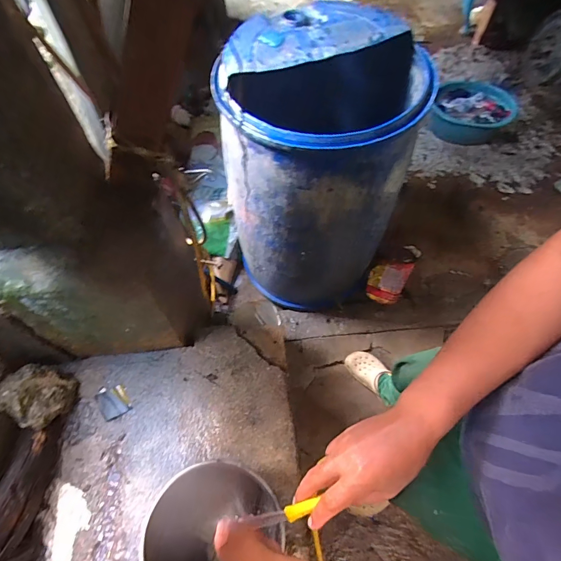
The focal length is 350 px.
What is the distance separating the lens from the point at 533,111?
7.242ft

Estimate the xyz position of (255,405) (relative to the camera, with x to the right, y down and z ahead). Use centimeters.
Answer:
(-6.4, 31.5, 86.6)

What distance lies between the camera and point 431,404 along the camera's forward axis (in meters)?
0.384

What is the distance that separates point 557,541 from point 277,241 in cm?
93.7

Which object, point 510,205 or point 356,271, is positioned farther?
point 510,205

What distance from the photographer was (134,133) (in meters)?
0.590

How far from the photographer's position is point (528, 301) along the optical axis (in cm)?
37.2

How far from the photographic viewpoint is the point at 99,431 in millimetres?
827

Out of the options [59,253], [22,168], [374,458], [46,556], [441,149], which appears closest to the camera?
[374,458]

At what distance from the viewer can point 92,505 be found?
76.0 centimetres

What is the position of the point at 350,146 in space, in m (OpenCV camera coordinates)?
(0.155, -0.295, 0.808)

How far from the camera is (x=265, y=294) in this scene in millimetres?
1545

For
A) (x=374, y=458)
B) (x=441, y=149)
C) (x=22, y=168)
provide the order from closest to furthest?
1. (x=374, y=458)
2. (x=22, y=168)
3. (x=441, y=149)

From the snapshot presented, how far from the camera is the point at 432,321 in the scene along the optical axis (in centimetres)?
149.5

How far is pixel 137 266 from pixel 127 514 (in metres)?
0.552

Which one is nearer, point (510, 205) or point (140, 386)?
point (140, 386)

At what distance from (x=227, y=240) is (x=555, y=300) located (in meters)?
1.337

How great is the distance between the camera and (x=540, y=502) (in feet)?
1.001

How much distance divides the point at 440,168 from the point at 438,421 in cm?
191.6

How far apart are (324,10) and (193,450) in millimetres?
1211

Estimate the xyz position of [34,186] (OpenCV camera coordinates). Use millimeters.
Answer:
(-367, -138, 530)

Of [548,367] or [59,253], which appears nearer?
[548,367]

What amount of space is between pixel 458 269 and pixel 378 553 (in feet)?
3.982
